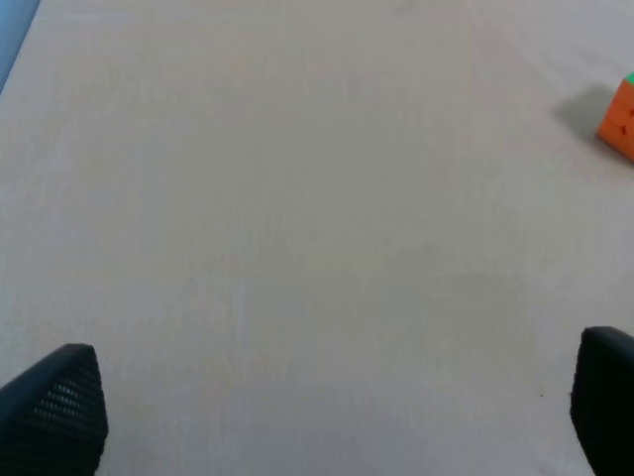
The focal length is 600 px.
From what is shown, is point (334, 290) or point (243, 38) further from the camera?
point (243, 38)

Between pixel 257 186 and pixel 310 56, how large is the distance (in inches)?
5.94

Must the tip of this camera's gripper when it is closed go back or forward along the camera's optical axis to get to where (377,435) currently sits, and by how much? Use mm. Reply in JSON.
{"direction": "forward", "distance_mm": 232}

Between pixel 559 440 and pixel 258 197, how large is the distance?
0.25 m

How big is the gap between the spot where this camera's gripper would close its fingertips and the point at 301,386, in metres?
0.26

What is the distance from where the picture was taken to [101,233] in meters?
0.43

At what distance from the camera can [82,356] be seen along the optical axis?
11.1cm

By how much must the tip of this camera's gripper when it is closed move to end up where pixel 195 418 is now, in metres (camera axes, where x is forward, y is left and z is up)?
(0.237, 0.077, -0.077)

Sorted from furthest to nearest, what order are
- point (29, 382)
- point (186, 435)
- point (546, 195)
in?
point (546, 195)
point (186, 435)
point (29, 382)

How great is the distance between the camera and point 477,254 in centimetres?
42.1

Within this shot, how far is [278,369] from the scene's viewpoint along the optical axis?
1.226ft

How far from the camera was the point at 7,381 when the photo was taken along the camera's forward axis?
0.37 m

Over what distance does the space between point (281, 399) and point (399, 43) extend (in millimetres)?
338

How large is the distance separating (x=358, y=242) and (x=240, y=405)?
0.453ft

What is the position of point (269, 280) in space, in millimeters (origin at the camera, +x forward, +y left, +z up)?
(408, 34, -28)

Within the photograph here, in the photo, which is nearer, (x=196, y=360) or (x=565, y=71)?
(x=196, y=360)

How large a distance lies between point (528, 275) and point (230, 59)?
307mm

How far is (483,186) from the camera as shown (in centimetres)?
45.5

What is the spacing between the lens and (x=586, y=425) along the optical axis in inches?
4.56

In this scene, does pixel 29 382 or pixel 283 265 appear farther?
pixel 283 265

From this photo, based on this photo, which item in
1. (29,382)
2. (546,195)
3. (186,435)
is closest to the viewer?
(29,382)

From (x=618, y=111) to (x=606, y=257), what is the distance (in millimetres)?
114

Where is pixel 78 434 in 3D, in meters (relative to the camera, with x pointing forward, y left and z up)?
(0.109, 0.043, -0.035)

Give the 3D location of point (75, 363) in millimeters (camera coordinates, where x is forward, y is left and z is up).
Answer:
(108, 43, -22)

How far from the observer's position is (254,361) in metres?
0.38

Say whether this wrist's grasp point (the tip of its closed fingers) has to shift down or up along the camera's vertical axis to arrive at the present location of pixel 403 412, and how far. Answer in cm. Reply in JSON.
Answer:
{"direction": "down", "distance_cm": 7.4}

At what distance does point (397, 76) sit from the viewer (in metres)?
0.52
